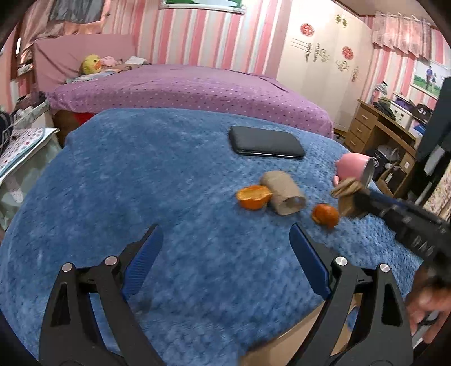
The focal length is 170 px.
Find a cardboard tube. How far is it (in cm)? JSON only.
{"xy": [285, 193], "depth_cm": 19.9}
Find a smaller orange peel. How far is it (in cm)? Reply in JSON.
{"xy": [325, 215], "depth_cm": 19.8}
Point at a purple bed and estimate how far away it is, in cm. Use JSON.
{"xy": [197, 87], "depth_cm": 84.3}
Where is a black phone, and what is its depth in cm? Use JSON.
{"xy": [266, 145], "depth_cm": 31.6}
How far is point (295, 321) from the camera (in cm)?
10.7
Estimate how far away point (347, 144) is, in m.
1.902
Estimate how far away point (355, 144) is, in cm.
175.7
